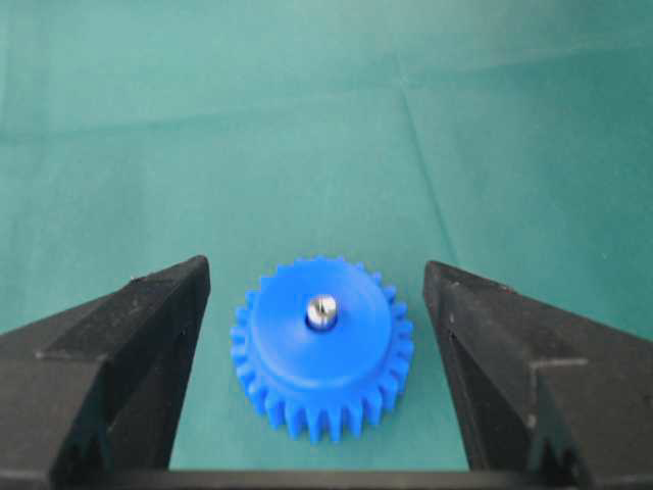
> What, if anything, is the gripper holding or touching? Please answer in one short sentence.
The gripper is not holding or touching any object.
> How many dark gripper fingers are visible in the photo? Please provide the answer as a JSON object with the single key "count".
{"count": 2}
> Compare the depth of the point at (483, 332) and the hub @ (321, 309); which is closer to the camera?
The point at (483, 332).
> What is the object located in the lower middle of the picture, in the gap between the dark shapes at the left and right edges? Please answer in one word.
Gear
